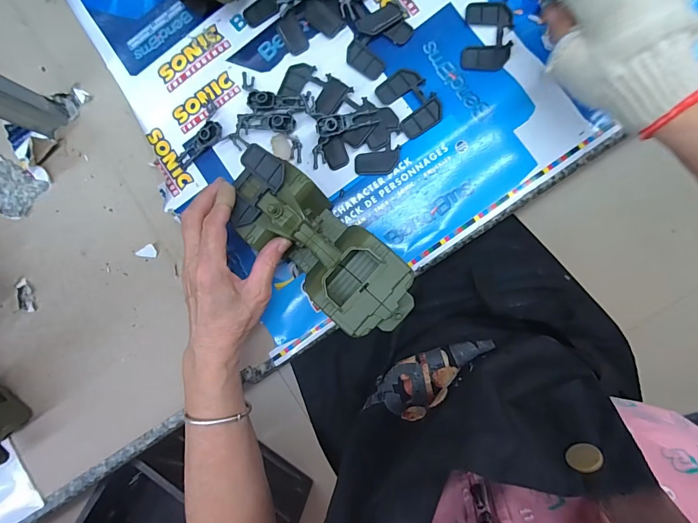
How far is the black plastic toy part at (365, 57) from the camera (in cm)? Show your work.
Edge pixels: (348, 45), (379, 76)
True size ≈ 4.6 cm
Size in pixels = √((379 - 348)² + (76 - 45)²) = 44 px
Focal length ≈ 380 px
Depth = focal length · true size / size in pixels = 380 · 4.6 / 44 = 39.7 cm
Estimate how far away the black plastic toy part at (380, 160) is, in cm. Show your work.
Edge pixels: (354, 161), (399, 161)
True size ≈ 4.6 cm
Size in pixels = 399 - 354 = 45 px
Depth = focal length · true size / size in pixels = 380 · 4.6 / 45 = 38.8 cm
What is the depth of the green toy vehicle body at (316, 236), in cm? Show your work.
Edge pixels: (241, 158), (411, 311)
True size ≈ 20.8 cm
Size in pixels = √((411 - 241)² + (311 - 158)²) = 229 px
Depth = focal length · true size / size in pixels = 380 · 20.8 / 229 = 34.5 cm
